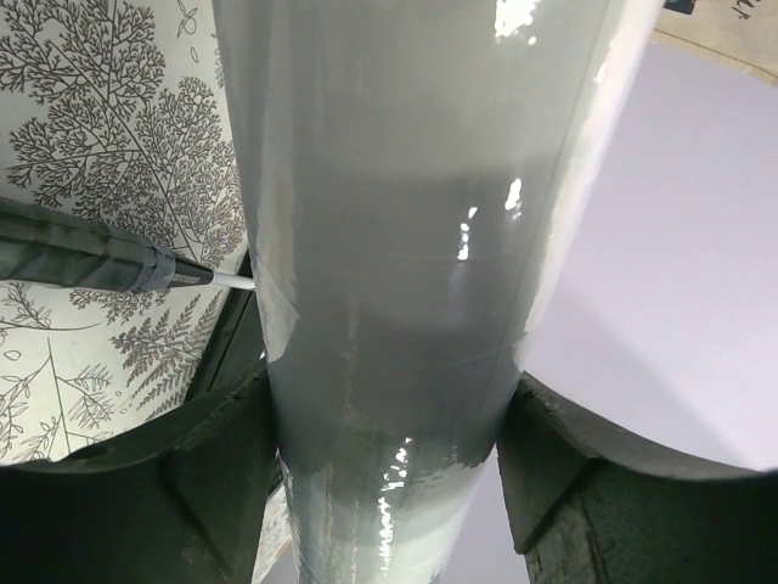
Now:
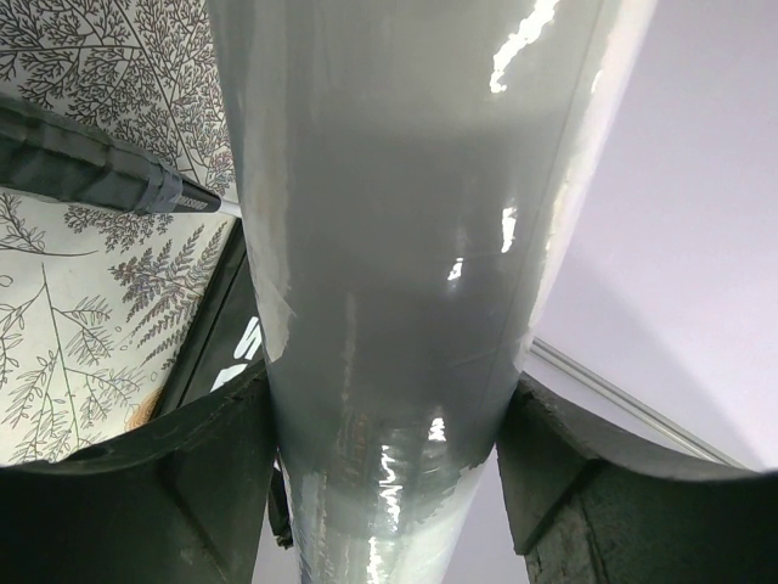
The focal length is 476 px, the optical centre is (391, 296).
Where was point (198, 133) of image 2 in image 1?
[193, 215]
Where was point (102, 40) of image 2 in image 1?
[106, 148]
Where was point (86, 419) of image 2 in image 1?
hidden
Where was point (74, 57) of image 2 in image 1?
[81, 164]
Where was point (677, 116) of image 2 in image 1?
[663, 170]
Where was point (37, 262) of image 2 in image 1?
[43, 337]
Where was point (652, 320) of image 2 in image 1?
[660, 367]
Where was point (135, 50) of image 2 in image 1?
[135, 152]
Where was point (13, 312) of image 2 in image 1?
[20, 382]
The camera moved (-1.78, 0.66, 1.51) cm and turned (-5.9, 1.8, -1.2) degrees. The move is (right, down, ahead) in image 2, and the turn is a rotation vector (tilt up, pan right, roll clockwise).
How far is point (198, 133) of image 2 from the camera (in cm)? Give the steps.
Same point in image 1: (193, 215)
Lens distortion: small
Corrected for the turn = (193, 215) rotated by (5.9, -1.8, 1.2) degrees = (173, 157)
Parallax in x = 173 − 198 = -25 px
Pixels from centre = 173 − 391 = -218 px
Depth = (focal length × move right − pixels from centre × move ahead) ÷ parallax = (476 × (-1.78) − (-218) × 1.51) ÷ (-25) = (-847.28 − (-329.18)) ÷ (-25) = -518.1 ÷ (-25) = 20.7 cm
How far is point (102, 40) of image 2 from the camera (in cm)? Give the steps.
Same point in image 1: (106, 148)
Lens distortion: small
Corrected for the turn = (106, 148) rotated by (5.9, -1.8, 1.2) degrees = (77, 82)
Parallax in y = 82 − 40 = 42 px
Pixels from centre = 82 − 296 = -214 px
Depth = (focal length × move down − pixels from centre × move ahead) ÷ parallax = (476 × 0.66 − (-214) × 1.51) ÷ 42 = (314.16 − (-323.14)) ÷ 42 = 637.3 ÷ 42 = 15.2 cm
